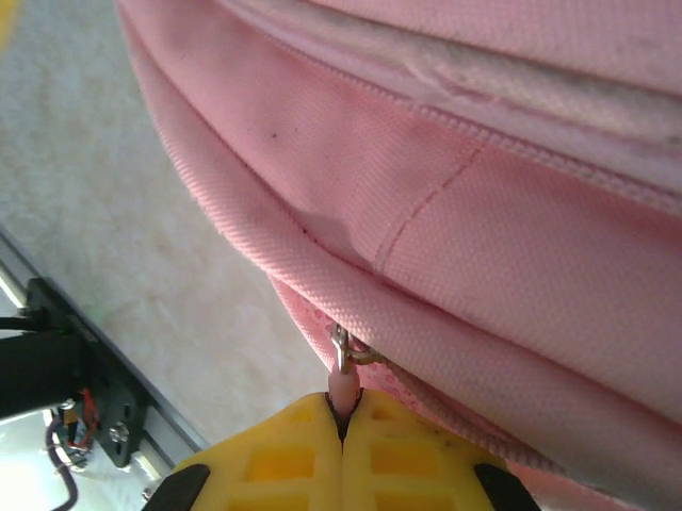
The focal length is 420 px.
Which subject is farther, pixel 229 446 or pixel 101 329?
pixel 101 329

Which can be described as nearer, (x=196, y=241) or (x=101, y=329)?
(x=196, y=241)

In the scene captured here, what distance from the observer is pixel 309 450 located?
0.226ft

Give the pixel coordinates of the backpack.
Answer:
(480, 213)

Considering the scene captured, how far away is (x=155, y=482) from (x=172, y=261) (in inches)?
6.51

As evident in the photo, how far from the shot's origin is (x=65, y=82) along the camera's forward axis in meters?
0.347

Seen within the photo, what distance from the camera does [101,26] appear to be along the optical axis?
30.8 centimetres

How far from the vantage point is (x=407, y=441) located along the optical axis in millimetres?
70

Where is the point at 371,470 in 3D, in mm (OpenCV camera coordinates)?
(5, 32, 63)

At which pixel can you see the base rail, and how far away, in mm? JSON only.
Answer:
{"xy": [177, 424], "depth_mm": 283}

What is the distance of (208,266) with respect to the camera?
255 millimetres

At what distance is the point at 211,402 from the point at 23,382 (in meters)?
0.151

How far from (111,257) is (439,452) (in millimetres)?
319

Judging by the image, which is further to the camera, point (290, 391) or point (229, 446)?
point (290, 391)

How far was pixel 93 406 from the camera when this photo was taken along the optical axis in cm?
33.0

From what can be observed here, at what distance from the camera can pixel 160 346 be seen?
0.944 ft

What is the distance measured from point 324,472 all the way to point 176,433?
264mm

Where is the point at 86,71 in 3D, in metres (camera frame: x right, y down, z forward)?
(-0.200, -0.148, 0.326)

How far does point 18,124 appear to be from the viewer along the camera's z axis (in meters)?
0.408
